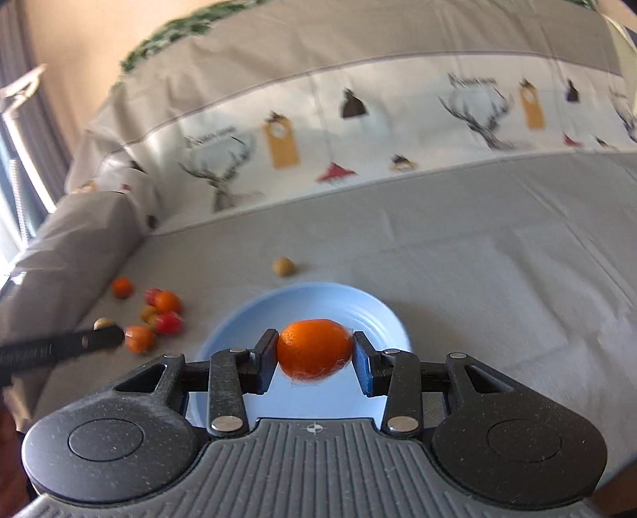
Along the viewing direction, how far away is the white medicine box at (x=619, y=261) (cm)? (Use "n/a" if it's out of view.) n/a
What depth would a depth sensor at the camera report for pixel (x=405, y=291) (cm)? 31.3 centimeters
How far into the scene is pixel (x=477, y=39), counting from the camera (cm)? 45.1 centimeters
How far off is the grey bed sheet at (x=478, y=259) from whoever took this picture (cm)? (Use "n/a" if it's out of view.) 31.6 centimeters
Give a pixel on a single tan fruit, and its distance along the optical axis in cm. (Use "n/a" if it's out of view.) (x=284, y=266), 38.3 centimeters
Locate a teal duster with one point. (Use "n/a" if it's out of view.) n/a
